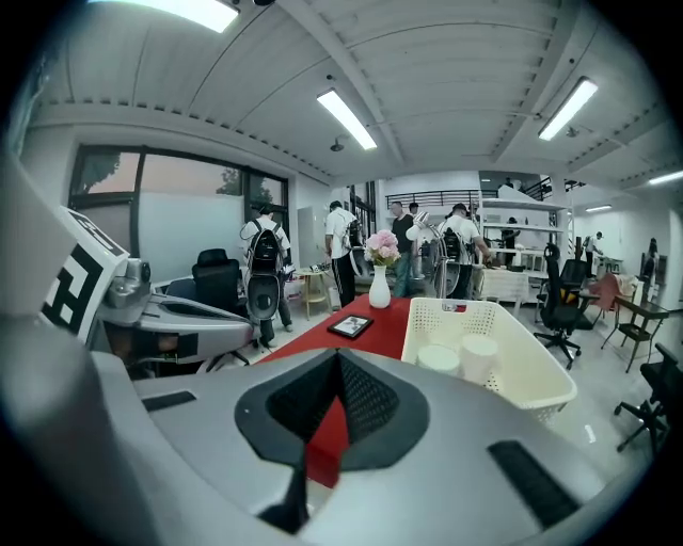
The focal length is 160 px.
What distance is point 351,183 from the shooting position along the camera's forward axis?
12.316 feet

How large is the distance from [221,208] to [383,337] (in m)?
2.944

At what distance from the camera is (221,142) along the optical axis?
1.612 metres

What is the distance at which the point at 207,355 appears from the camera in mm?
99

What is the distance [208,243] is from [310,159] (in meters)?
2.506

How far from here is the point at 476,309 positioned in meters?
0.368

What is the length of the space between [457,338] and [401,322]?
22.0cm

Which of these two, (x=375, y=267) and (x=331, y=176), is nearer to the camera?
(x=375, y=267)

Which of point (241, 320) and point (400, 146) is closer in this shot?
point (241, 320)

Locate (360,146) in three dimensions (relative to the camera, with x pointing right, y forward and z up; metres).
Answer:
(0.328, 2.508, 2.267)

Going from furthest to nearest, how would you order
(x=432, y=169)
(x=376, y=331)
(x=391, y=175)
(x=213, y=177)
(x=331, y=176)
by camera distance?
(x=331, y=176) > (x=391, y=175) > (x=432, y=169) > (x=213, y=177) > (x=376, y=331)

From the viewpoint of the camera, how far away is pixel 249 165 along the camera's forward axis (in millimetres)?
2380

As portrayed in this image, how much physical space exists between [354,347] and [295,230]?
3.095m

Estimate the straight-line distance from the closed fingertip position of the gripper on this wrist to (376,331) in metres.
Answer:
0.479

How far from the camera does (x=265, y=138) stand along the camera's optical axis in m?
2.022

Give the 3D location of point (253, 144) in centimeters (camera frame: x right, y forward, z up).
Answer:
(-143.1, 201.4, 204.3)

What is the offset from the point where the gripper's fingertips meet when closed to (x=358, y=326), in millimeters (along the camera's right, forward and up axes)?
(64, 456, -149)

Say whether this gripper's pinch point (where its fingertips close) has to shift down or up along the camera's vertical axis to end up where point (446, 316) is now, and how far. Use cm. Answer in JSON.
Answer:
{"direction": "down", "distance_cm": 7.8}

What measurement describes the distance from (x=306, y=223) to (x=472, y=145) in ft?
11.132

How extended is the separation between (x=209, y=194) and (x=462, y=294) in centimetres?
396.3

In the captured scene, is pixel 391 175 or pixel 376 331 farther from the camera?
pixel 391 175

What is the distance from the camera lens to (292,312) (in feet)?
8.090

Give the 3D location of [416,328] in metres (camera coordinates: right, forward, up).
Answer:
(0.225, 0.447, -0.176)

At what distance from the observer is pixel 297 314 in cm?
244.1

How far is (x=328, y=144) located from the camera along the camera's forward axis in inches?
95.24

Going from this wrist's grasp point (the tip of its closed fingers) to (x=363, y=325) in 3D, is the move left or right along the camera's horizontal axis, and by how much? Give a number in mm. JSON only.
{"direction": "right", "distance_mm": 83}

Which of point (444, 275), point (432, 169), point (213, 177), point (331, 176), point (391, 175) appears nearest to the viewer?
point (444, 275)
